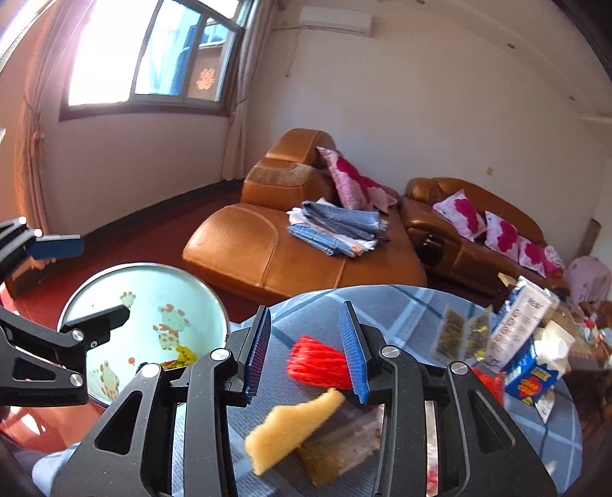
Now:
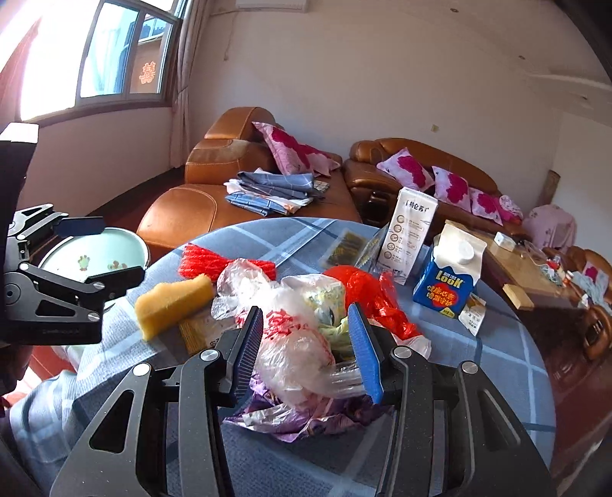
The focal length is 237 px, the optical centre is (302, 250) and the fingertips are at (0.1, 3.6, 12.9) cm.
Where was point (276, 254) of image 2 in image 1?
[390, 341]
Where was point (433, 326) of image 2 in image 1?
[518, 416]
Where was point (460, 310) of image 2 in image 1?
[538, 398]
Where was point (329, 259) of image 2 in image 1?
[439, 347]
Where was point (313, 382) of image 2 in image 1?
out of view
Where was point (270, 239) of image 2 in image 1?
[379, 318]
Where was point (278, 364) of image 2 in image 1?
out of view
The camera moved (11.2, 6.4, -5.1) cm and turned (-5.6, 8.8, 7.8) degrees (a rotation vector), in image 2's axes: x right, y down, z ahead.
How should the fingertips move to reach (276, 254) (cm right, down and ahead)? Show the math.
Same point in image 1: (390, 341)
Lens distortion: too large to triangulate
Estimated depth ≈ 32.6 cm
Right of the camera = (x - centre x) · depth / focal length = (276 - 302) · 32.6 / 237 = -3.6 cm
Down from the camera = (y - centre y) · depth / focal length = (254 - 250) · 32.6 / 237 = 0.6 cm
Offset = (right, down, depth) - fingertips = (-3.6, 0.6, 32.6) - (0.1, 3.6, 12.9) = (-3.7, -3.0, 19.7) cm
If I closed now, would that point be between the fingertips? no
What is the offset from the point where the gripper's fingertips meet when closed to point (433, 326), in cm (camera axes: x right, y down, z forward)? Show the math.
Same point in image 1: (518, 416)
Lens distortion: too large to triangulate
Estimated depth ≈ 25.3 cm
Right of the camera ≈ 16.4 cm
Down from the camera ≈ 9.5 cm
Offset = (right, down, depth) - fingertips = (16.4, 9.5, 25.3) - (0.1, 3.6, 12.9) = (16.3, 5.9, 12.4) cm
If I closed now, would that point be between the fingertips? no
